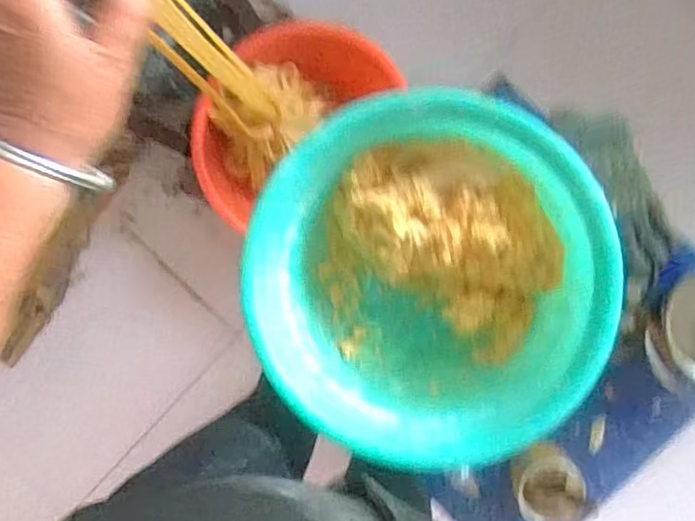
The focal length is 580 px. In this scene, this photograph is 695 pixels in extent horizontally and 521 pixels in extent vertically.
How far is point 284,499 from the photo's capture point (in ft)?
0.726

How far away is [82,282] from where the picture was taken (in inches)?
53.39

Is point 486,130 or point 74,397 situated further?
point 74,397

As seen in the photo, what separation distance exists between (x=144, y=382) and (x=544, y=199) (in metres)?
1.038

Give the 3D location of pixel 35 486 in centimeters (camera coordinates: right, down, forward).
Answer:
(-70.2, 50.8, 130.8)

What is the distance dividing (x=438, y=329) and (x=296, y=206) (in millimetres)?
263

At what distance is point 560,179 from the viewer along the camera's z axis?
2.148 ft

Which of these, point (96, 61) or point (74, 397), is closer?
point (96, 61)

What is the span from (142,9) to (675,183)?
86.5 centimetres

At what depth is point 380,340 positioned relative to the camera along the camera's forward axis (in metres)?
0.827

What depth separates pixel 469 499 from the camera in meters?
0.813

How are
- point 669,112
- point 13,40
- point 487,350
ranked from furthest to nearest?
1. point 669,112
2. point 487,350
3. point 13,40

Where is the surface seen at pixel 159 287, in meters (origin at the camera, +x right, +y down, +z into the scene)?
(-0.438, 0.064, 1.356)

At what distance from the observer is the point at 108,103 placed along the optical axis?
310 millimetres

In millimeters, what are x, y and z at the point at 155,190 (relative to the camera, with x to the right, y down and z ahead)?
(-434, -158, 1313)

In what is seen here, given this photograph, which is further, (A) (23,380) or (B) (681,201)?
(A) (23,380)

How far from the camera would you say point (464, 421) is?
71.6cm

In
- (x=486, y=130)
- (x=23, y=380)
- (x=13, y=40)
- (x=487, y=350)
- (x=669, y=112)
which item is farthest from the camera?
(x=23, y=380)

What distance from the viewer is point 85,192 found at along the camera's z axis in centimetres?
132.6

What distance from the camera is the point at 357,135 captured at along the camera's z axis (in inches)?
29.09

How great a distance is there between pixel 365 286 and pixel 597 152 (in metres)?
0.366

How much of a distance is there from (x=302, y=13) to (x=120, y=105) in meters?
1.022

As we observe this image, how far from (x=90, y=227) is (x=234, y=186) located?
0.407 m
